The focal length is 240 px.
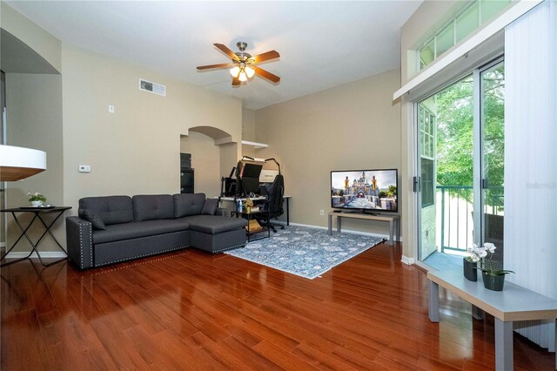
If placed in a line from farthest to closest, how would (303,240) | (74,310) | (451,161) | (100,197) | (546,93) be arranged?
(303,240) → (100,197) → (451,161) → (74,310) → (546,93)

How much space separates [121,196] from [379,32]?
451 cm

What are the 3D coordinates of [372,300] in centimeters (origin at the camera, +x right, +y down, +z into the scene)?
(86, 104, 220)

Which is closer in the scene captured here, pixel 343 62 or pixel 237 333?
pixel 237 333

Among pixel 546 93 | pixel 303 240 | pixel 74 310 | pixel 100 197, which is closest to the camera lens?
pixel 546 93

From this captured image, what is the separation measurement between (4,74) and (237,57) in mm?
3394

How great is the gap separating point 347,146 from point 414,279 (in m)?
3.08

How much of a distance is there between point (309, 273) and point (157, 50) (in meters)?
3.92

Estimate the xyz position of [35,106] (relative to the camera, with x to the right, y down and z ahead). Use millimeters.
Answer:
(-3512, -1137, 3498)

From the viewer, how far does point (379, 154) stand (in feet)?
15.3

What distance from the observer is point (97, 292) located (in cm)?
236

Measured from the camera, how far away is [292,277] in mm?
2719

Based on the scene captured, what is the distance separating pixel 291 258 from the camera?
3.38 m

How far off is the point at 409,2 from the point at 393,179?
2530 mm

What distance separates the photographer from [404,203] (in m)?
3.29

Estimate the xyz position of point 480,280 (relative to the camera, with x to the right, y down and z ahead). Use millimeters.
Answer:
(1405, 662, 1683)

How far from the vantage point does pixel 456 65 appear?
7.72ft

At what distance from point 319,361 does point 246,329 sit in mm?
576

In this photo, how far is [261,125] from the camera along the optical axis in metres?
6.88

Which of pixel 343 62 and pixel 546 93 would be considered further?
pixel 343 62

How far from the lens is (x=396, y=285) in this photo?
253 cm

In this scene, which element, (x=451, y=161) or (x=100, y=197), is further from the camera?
(x=100, y=197)

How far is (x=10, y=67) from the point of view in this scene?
330cm
